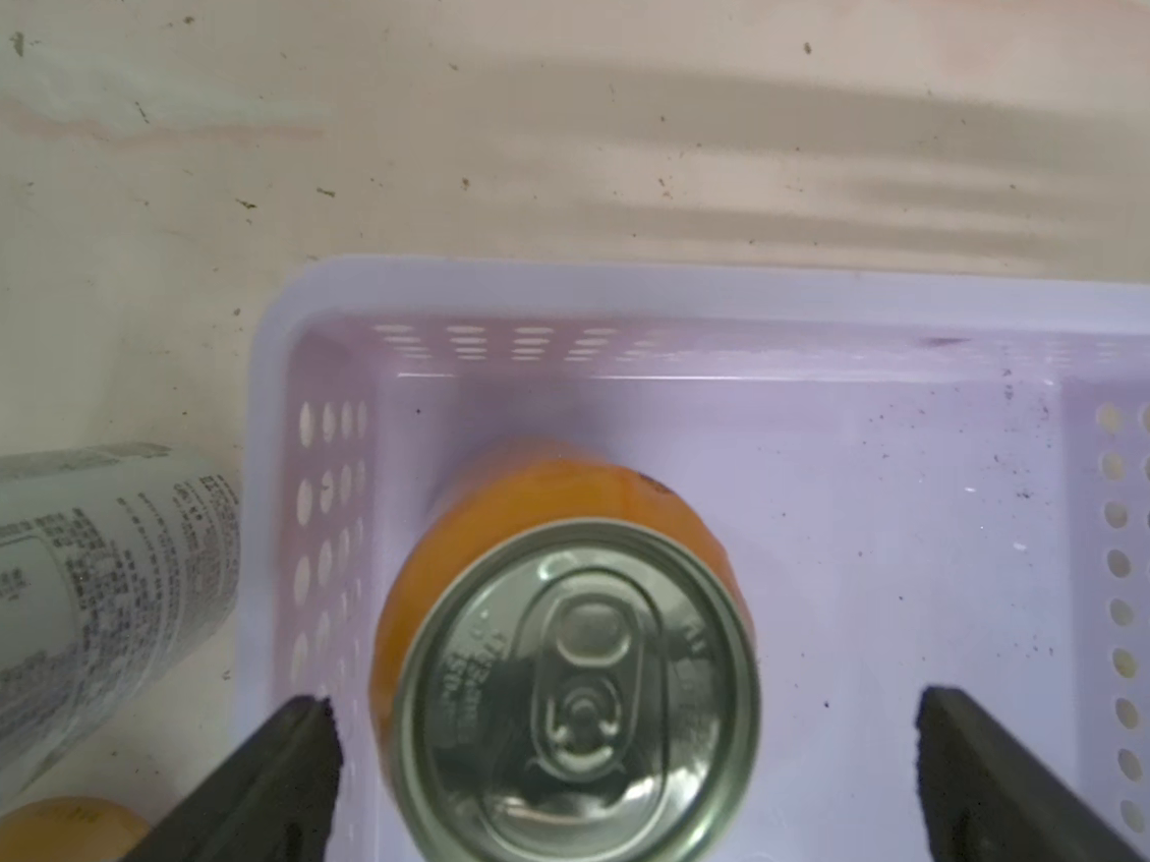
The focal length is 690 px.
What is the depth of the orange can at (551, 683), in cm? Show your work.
Actual size ≈ 6.2 cm
Opposite edges: (391, 589), (743, 795)
Size in the image = √((743 - 391)² + (795 - 589)²) = 408 px
Distance = focal length · actual size / size in the image = 690 · 6.2 / 408 = 10.5 cm
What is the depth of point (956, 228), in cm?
24.9
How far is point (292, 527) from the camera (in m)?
0.132
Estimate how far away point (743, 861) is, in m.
0.216
